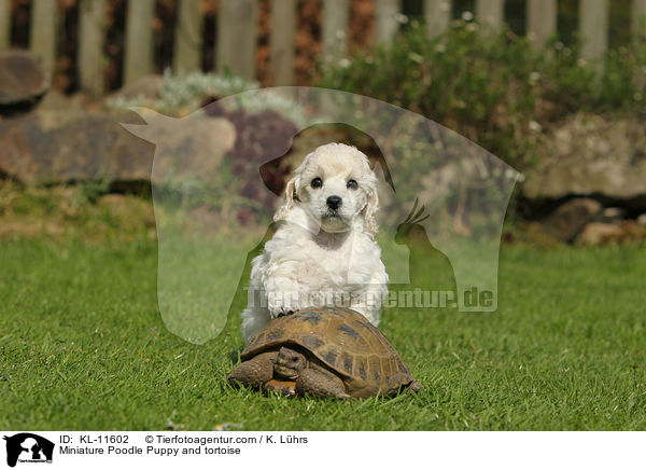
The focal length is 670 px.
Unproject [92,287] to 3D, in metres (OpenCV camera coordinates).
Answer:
(-1.74, 0.39, 5.08)

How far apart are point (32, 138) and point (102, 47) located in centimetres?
262

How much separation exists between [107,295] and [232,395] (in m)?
2.27

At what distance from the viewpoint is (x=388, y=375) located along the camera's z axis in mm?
2895

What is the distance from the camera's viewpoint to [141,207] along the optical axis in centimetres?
691

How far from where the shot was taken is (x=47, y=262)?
18.7 ft

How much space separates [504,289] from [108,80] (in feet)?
21.5

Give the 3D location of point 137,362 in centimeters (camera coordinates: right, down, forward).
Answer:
(-91, 62, 329)

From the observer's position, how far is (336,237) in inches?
113

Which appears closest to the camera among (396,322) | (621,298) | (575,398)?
(575,398)

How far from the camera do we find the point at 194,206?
5238 mm

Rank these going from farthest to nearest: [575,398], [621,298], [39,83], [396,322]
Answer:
[39,83], [621,298], [396,322], [575,398]

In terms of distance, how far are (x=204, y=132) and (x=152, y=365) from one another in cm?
295

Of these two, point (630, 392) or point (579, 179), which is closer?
point (630, 392)

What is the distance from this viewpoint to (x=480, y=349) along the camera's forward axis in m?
4.07

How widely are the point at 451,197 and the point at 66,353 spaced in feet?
10.3

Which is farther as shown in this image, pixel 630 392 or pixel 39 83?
pixel 39 83

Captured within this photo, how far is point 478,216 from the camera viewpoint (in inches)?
204

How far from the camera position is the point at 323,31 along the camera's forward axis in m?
8.23

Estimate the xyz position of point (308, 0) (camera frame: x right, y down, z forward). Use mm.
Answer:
(-213, -3430, 9867)

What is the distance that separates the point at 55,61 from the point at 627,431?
8757 mm

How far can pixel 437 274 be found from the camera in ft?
15.4

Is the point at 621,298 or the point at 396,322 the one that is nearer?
the point at 396,322
